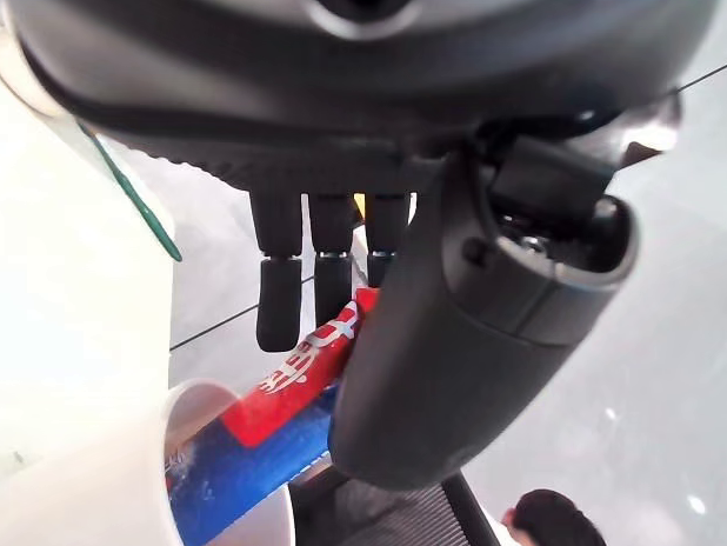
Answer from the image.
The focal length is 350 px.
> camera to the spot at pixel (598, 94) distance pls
1.9 inches
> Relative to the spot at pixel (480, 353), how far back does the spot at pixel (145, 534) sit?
0.9 inches
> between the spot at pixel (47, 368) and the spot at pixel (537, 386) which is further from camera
the spot at pixel (47, 368)
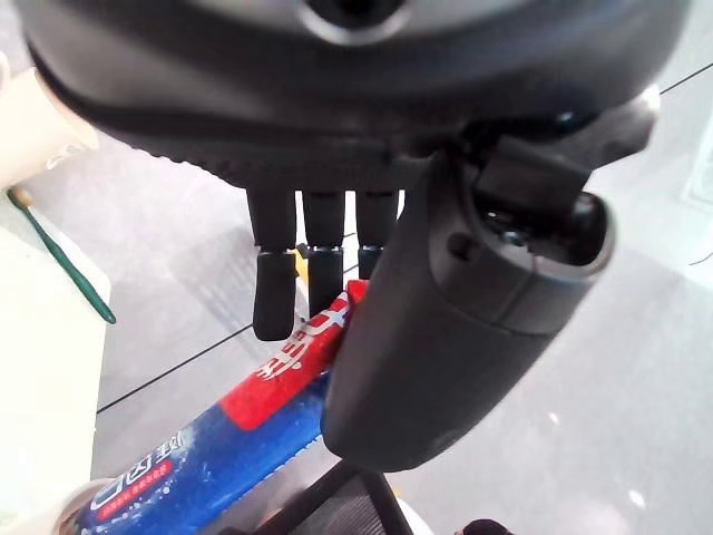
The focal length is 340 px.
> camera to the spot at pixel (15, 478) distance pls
9.7 inches
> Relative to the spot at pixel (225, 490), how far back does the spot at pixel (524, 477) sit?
31.5 inches
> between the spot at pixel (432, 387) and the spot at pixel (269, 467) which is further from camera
the spot at pixel (269, 467)
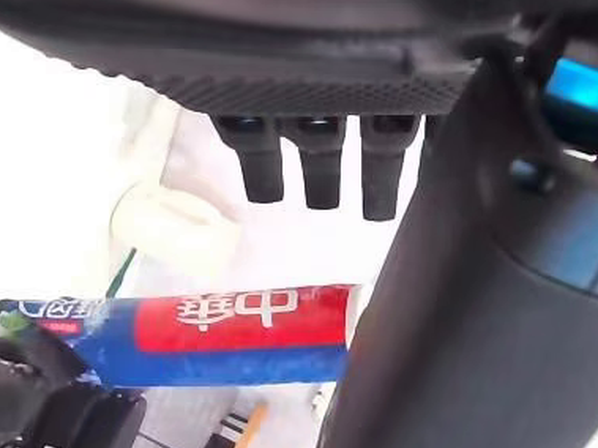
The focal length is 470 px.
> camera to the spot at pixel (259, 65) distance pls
2.5 inches
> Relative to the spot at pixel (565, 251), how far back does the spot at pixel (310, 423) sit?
27.0 inches
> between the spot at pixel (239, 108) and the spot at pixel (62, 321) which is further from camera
the spot at pixel (62, 321)
